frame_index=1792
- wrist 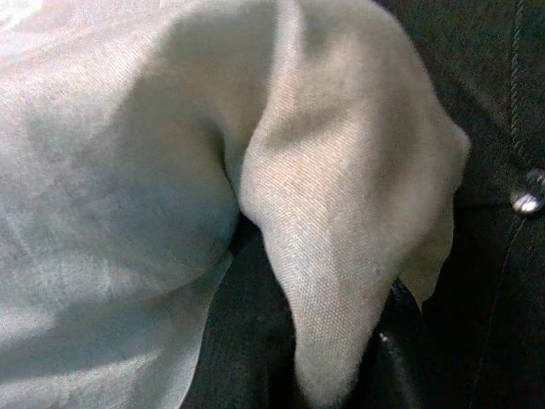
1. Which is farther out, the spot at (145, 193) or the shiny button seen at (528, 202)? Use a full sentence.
Of the spot at (145, 193) and the shiny button seen at (528, 202), the more distant from the viewpoint is the shiny button seen at (528, 202).
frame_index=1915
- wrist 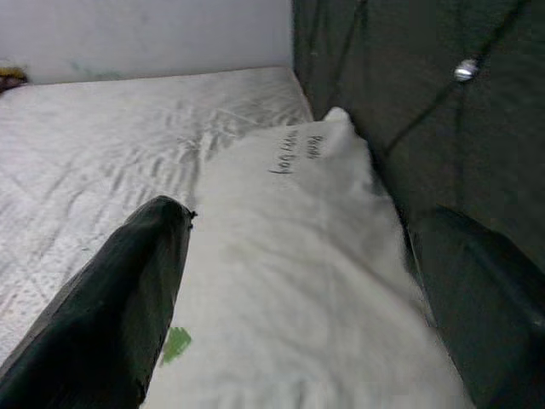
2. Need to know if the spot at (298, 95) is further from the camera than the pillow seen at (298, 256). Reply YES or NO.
YES
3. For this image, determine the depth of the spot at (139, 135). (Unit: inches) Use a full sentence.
The spot at (139, 135) lies at roughly 39 inches from the camera.
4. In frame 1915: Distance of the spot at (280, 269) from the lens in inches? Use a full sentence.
The camera sees the spot at (280, 269) at a depth of 14 inches.
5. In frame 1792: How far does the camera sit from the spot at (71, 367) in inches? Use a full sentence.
The image puts the spot at (71, 367) at a depth of 3 inches.
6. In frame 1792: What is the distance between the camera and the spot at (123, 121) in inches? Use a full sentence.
The camera sees the spot at (123, 121) at a depth of 2 inches.
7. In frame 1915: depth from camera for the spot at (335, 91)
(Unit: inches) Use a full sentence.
The spot at (335, 91) is at a depth of 29 inches.
